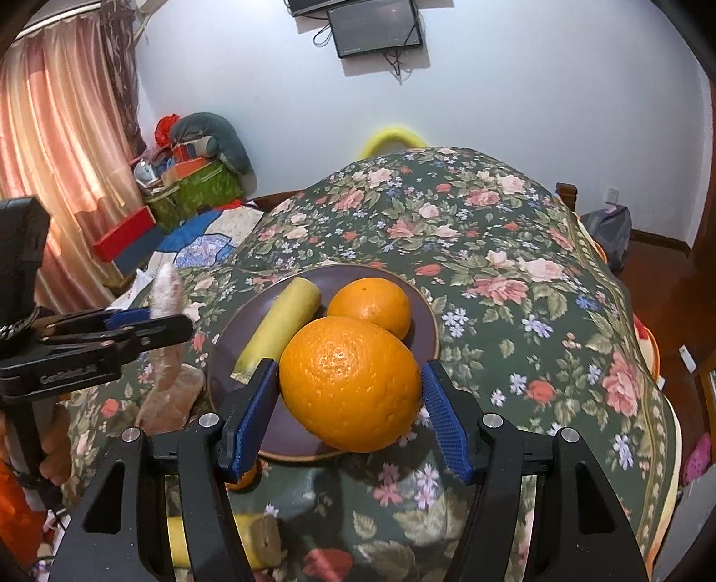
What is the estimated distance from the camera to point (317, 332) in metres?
0.104

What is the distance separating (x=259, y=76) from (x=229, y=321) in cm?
153.6

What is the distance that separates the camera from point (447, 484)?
0.126m

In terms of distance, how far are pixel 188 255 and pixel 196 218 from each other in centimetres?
23.8

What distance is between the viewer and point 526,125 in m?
0.987

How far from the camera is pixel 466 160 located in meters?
0.512

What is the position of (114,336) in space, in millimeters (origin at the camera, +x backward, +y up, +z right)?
(-103, -23, -125)

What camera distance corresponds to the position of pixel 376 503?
12.6cm

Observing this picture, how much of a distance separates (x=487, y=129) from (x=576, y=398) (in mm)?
1334

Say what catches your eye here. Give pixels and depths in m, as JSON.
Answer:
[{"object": "large orange", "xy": [352, 382], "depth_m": 0.090}, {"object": "plate", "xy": [427, 322], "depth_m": 0.209}]

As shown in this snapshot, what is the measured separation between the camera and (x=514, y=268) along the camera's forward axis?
283mm

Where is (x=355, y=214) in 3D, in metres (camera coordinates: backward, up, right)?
(-0.500, 0.140, -0.004)

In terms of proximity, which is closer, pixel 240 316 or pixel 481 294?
pixel 481 294

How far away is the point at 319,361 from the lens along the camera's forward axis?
0.311 ft

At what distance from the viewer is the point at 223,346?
0.769ft

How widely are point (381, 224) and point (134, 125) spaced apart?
6.869ft

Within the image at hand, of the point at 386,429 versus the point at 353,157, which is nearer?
the point at 386,429

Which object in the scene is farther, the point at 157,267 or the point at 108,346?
the point at 157,267
